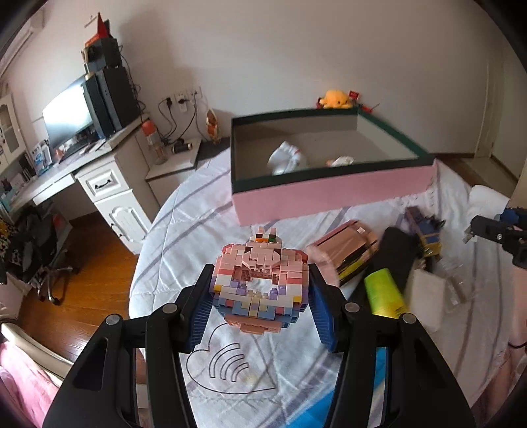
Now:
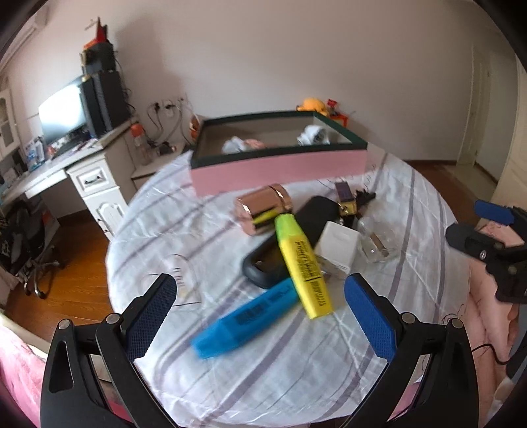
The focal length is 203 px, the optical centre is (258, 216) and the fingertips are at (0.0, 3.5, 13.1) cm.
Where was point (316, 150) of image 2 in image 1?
[380, 168]
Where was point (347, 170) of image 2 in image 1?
[410, 189]
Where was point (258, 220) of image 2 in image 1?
[344, 276]
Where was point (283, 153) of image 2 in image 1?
[344, 174]
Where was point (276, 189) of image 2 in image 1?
[355, 226]
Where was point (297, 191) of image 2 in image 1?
[366, 219]
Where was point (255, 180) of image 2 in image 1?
[313, 204]
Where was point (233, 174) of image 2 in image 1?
[286, 198]
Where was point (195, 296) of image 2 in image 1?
[267, 381]
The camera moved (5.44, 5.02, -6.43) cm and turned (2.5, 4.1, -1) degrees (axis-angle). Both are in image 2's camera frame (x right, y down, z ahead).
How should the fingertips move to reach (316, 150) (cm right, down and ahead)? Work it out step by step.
In image 1: (380, 168)
Lens distortion: too large to triangulate
Depth ≈ 27.4 cm
Right of the camera ≈ 8.3 cm
Down from the camera ≈ -9.6 cm
Offset = (right, down, depth) - fingertips = (8.3, -9.6, 27.4) - (0.0, 3.5, 13.1) = (8.3, -13.1, 14.3) cm
Would the fingertips close on that exact spot? no
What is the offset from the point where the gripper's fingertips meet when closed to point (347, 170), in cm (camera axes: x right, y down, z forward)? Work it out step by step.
In image 1: (410, 189)
Lens distortion: too large to triangulate
Depth ≈ 30.3 cm
Right of the camera ≈ 14.5 cm
Down from the camera ≈ -7.5 cm
Offset = (right, down, depth) - fingertips = (14.5, -7.5, 30.3) - (0.0, 3.5, 13.1) = (14.5, -11.0, 17.2) cm
Would the fingertips close on that exact spot? no
